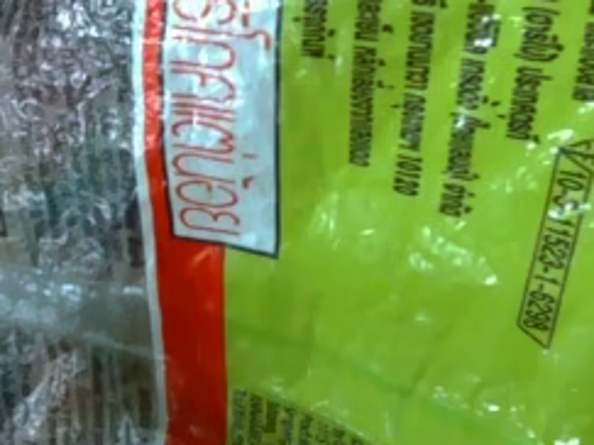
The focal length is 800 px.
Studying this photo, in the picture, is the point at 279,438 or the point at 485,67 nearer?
the point at 485,67

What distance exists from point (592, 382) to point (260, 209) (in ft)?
0.12

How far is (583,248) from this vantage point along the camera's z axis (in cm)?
7.0

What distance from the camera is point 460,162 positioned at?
73 mm

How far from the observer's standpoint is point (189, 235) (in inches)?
3.35

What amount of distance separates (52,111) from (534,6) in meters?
0.05

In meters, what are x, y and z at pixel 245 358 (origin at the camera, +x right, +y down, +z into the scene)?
(-0.006, 0.015, 0.089)

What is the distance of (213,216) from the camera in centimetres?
8.3

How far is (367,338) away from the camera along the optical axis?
3.26 inches

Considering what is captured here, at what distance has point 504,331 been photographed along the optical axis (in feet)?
0.25

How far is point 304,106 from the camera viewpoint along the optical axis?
76mm

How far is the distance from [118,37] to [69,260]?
2.8 cm

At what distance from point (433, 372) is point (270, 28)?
3.8 cm

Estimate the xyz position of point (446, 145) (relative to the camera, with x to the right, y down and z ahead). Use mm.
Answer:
(14, -7, 73)

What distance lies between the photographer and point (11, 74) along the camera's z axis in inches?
3.47

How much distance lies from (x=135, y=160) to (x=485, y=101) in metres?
0.04

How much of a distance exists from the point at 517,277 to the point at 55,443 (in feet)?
0.21

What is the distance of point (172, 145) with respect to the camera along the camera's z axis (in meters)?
0.08

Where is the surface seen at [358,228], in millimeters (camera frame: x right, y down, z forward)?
(6, 1, 79)
